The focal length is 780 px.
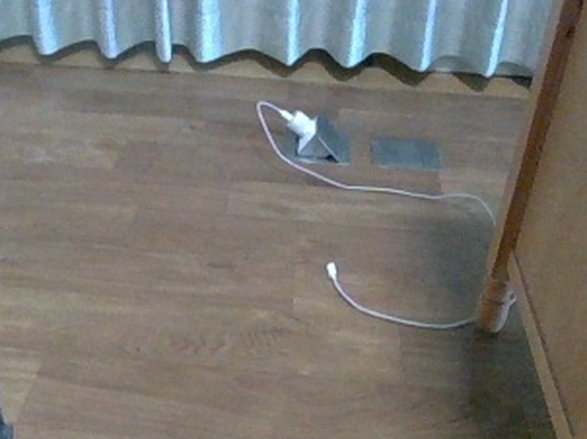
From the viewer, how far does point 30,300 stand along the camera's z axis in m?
0.99

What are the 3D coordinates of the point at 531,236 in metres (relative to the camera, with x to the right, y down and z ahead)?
(0.256, 0.019, 0.854)

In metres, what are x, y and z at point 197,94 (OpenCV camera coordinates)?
(-0.201, -0.259, 1.617)

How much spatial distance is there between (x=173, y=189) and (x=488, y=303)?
1.791 feet

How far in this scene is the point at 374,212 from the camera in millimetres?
1252

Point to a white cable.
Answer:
(428,325)

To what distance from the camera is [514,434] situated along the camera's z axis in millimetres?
854

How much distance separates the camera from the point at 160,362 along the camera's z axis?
2.999ft

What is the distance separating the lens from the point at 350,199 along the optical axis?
1.28 metres

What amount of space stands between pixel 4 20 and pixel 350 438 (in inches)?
50.54

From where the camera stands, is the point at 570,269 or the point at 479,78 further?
the point at 479,78

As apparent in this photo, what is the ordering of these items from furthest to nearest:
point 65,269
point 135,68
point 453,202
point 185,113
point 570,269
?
point 135,68 → point 185,113 → point 453,202 → point 65,269 → point 570,269

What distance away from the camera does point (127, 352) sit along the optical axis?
923 millimetres

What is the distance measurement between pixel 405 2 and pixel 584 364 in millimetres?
1201

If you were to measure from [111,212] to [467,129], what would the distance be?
2.463 feet

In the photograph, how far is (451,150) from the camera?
1477 millimetres

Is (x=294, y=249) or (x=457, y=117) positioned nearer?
(x=294, y=249)

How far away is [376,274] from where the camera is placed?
43.50 inches
